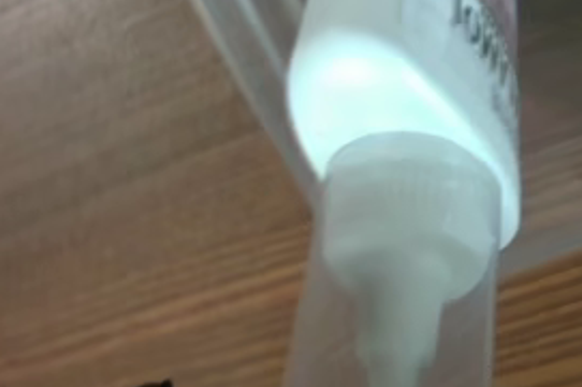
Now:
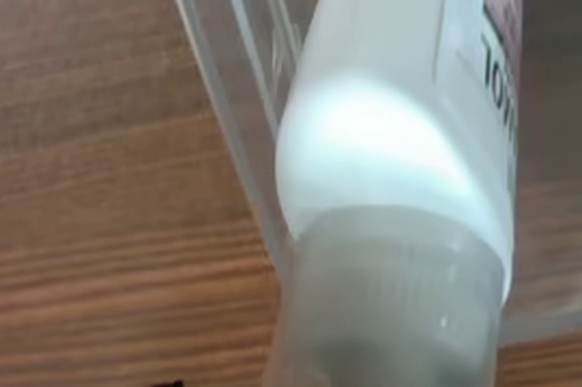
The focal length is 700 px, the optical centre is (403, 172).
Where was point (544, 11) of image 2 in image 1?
out of view
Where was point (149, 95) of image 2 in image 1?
[219, 119]
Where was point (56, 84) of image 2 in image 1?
[143, 123]
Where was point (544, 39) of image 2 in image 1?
[561, 2]
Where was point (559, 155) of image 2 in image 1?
out of view
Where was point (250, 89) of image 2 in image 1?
hidden
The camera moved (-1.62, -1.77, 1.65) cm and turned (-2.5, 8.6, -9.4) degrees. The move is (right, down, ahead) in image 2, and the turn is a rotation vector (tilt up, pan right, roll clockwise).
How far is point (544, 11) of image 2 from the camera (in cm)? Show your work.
In image 1: out of view, so can't triangulate
Depth by eye ≈ 20.3 cm
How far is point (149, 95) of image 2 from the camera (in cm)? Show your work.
In image 1: (219, 119)
Lens distortion: small
Without the rotation = (219, 119) rotated by (2.5, -8.6, 9.4) degrees = (115, 45)
Shift in y = 45 - 95 = -50 px
Pixels from centre = 45 - 172 = -127 px
Depth = (focal length · move down - pixels from centre · move ahead) / shift = (700 · (-1.77) - (-127) · 1.65) / (-50) = (-1239 - (-209.55)) / (-50) = -1029.45 / (-50) = 20.6 cm
